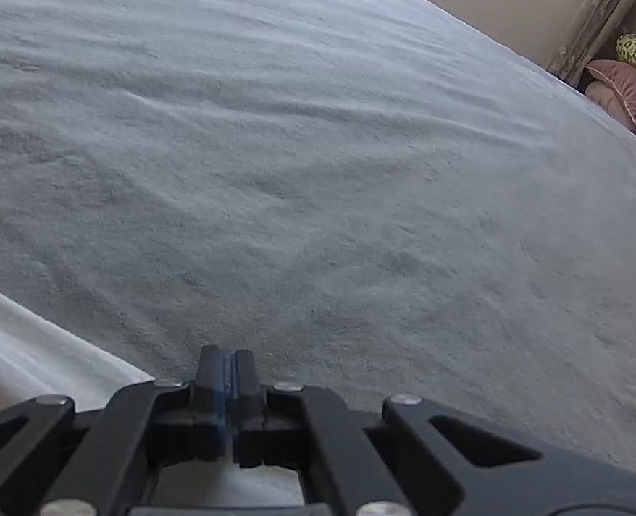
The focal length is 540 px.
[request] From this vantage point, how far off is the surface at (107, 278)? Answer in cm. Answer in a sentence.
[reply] The camera sees the surface at (107, 278) at a depth of 16.8 centimetres.
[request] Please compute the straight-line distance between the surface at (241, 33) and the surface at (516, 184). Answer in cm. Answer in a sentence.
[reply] A string stretched from the surface at (241, 33) to the surface at (516, 184) would measure 25.5 centimetres.
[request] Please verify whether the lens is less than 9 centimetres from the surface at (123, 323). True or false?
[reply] False.
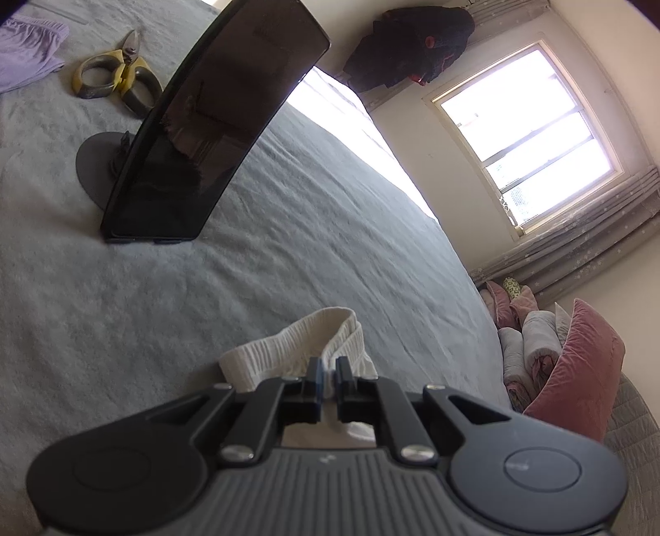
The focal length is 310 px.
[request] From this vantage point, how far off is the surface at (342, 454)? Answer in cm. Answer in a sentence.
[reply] The camera sees the surface at (342, 454) at a depth of 6.0 centimetres.
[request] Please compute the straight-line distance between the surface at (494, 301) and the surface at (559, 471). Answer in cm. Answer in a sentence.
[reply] A string stretched from the surface at (494, 301) to the surface at (559, 471) would measure 226.2 centimetres.
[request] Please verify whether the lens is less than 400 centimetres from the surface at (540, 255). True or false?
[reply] True.
